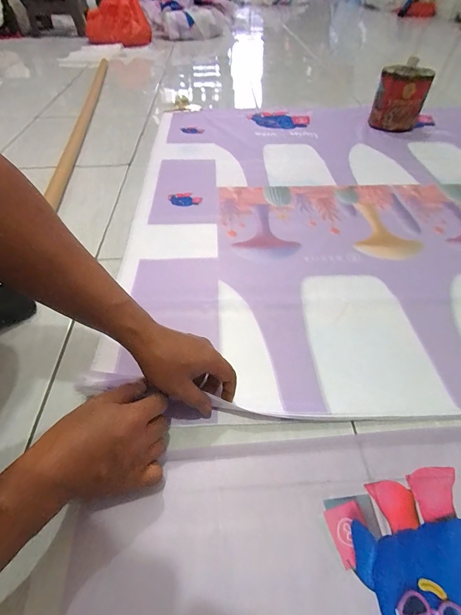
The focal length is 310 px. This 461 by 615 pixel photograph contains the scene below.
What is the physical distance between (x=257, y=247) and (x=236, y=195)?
19.5cm

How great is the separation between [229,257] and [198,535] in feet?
1.431

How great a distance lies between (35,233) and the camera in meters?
0.285

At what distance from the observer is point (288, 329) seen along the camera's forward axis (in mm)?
488

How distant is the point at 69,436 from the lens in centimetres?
27.9

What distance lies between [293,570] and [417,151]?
1.089 m

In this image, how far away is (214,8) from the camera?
206.1 cm

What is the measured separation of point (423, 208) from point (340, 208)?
19.0cm

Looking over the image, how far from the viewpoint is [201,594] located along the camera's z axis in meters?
0.287

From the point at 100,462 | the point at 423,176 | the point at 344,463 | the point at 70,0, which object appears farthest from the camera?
the point at 70,0

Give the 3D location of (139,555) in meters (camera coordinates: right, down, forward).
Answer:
(-0.089, 0.243, 0.305)

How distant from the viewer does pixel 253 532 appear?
12.60 inches

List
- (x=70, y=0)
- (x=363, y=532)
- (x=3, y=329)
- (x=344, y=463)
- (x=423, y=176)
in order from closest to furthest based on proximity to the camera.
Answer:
(x=363, y=532) < (x=344, y=463) < (x=3, y=329) < (x=423, y=176) < (x=70, y=0)

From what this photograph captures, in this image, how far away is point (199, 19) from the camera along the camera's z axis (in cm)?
200.6

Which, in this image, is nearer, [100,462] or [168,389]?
[100,462]

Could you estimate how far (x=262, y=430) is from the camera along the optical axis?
1.262 ft

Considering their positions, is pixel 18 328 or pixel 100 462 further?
pixel 18 328

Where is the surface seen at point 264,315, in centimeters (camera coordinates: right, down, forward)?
(5.5, 1.3, 50.0)

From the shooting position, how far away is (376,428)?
380 mm

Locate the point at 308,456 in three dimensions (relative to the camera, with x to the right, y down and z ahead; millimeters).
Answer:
(90, 173, 362)

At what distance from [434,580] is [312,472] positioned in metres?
0.134

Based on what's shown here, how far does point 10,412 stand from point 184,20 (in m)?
2.336

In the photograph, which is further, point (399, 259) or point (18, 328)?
point (399, 259)
